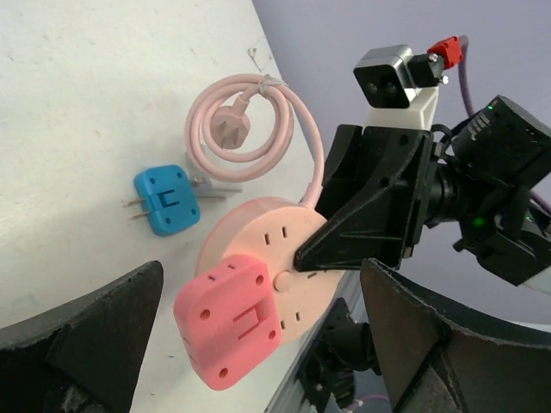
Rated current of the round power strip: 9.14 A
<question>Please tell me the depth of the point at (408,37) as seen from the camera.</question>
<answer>About 0.610 m.</answer>
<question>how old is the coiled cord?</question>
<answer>Can't tell from the photo</answer>
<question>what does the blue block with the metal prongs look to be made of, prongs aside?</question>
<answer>Plastic, by the look of it</answer>
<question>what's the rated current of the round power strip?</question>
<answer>The round power strip is rated at 9.14 A.</answer>
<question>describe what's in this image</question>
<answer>A pink round power strip with a coiled cord sits on a white table next to a blue pronged adapter, with a pinkish-red block in front of it, black gripper fingers at the bottom edge and another robot arm reaching in from the right.</answer>
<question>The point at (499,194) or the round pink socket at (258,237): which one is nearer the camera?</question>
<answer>I'd say the round pink socket at (258,237).</answer>
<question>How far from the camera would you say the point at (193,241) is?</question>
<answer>0.352 m from the camera.</answer>
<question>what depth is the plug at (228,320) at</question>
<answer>0.176 m or so.</answer>
